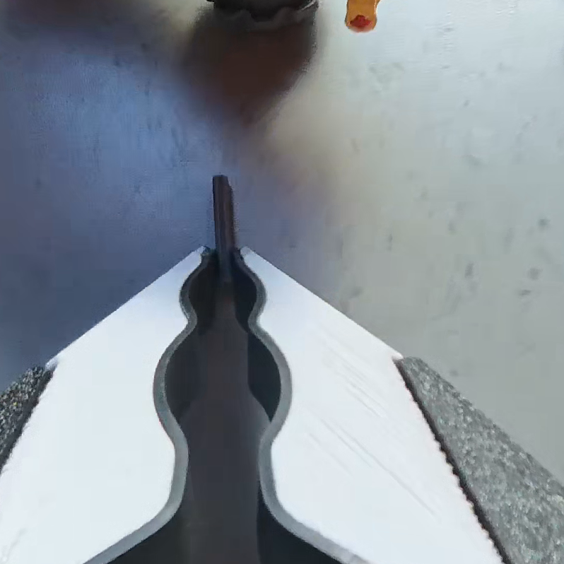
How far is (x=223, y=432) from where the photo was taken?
0.142m

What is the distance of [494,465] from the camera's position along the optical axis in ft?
0.263

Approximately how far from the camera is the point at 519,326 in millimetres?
145

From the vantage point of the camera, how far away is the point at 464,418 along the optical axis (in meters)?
0.088

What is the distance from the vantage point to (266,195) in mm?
159

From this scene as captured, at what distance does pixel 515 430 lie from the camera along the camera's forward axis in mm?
138

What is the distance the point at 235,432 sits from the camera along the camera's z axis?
142 mm

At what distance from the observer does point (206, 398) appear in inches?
5.69

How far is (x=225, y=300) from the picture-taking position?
15.2 centimetres
